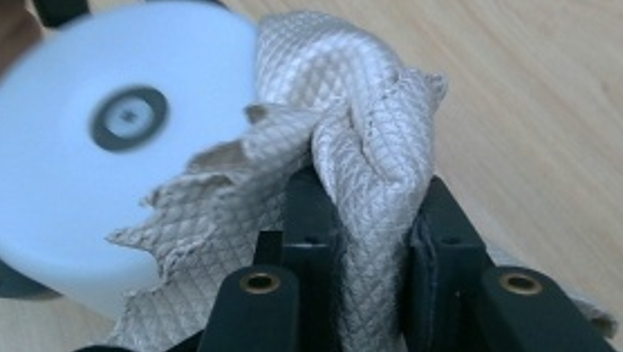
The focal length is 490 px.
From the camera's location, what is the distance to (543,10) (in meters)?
0.275

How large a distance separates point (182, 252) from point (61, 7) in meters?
0.120

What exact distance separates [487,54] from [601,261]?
0.122 meters

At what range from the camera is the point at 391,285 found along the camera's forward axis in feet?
0.270

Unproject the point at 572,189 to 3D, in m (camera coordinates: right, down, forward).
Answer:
(0.120, 0.006, 0.221)

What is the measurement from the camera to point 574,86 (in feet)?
0.812

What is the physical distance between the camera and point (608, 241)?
0.679 feet

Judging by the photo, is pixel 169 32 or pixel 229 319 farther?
pixel 169 32

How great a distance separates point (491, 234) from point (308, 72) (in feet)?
0.496

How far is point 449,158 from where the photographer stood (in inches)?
9.30

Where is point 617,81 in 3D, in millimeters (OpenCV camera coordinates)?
(157, -48, 246)

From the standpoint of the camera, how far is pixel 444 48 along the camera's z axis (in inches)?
10.66

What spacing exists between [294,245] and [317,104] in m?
0.034

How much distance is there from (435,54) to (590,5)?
0.311ft

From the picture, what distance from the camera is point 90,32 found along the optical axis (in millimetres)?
131

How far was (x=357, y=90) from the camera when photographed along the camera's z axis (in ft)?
0.306

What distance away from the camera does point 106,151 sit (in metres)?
0.113

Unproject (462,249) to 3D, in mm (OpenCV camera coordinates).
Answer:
(23, 11, 72)

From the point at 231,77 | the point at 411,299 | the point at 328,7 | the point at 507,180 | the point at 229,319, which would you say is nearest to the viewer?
the point at 229,319

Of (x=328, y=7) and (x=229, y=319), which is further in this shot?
(x=328, y=7)

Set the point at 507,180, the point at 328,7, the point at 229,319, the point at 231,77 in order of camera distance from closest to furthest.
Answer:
the point at 229,319 → the point at 231,77 → the point at 507,180 → the point at 328,7
